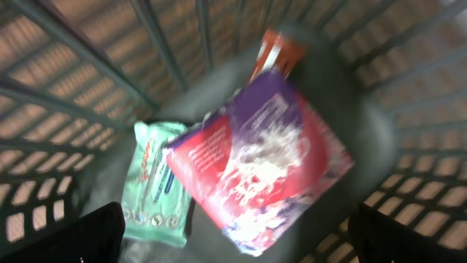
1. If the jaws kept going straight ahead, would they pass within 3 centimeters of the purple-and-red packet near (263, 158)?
no
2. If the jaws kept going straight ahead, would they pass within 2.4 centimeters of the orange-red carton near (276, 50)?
no
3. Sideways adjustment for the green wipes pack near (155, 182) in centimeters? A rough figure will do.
8 to the left
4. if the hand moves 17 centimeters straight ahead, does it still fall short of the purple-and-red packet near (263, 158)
no
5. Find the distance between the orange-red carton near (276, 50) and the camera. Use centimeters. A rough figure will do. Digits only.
28
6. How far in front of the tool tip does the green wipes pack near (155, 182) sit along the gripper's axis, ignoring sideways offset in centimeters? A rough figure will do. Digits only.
12
